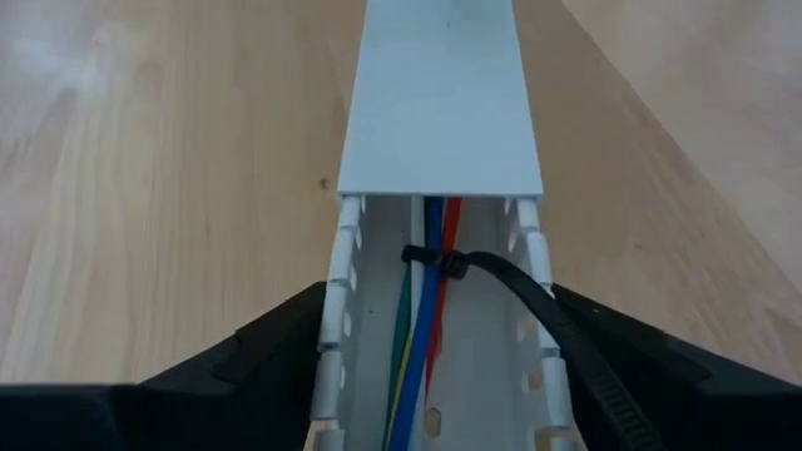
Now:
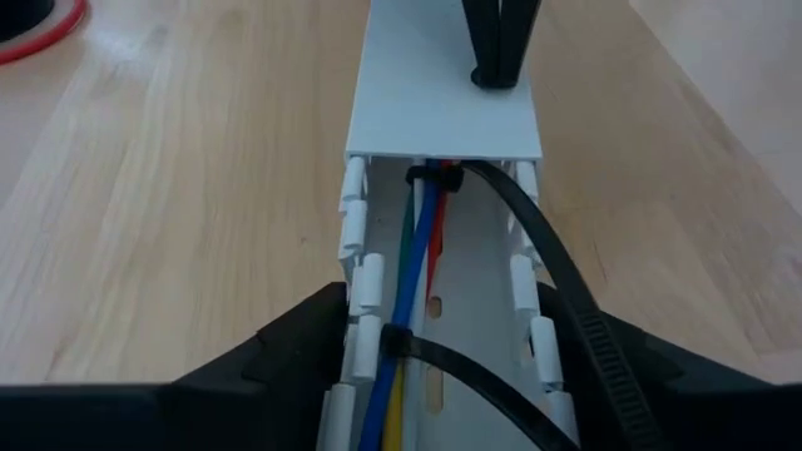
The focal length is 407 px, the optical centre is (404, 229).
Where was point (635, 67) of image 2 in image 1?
[586, 89]
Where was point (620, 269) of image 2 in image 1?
hidden
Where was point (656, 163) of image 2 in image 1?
[617, 205]
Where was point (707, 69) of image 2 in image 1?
[660, 86]
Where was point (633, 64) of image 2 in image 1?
[583, 86]
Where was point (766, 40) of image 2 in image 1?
[715, 47]
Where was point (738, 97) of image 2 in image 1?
[695, 116]
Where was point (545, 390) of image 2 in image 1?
on the gripper
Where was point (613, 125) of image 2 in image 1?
[568, 163]
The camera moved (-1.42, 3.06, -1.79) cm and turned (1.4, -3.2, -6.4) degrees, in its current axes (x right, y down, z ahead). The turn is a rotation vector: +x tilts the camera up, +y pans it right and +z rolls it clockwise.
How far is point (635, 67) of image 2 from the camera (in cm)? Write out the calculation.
In image 1: (586, 89)
Lens distortion: small
With the camera's turn undone = (586, 89) rotated by (-1.4, 3.2, 6.4) degrees = (627, 119)
Shift in y = 119 − 67 = 52 px
Pixels from centre = 119 − 229 = -110 px
Depth = (focal length × move down − pixels from centre × move ahead) / shift = (407 × 3.06 − (-110) × (-1.79)) / 52 = (1245.42 − 196.9) / 52 = 1048.52 / 52 = 20.2 cm
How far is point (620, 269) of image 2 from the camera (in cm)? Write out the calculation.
In image 1: hidden, so can't triangulate
Depth by eye ≈ 13.7 cm
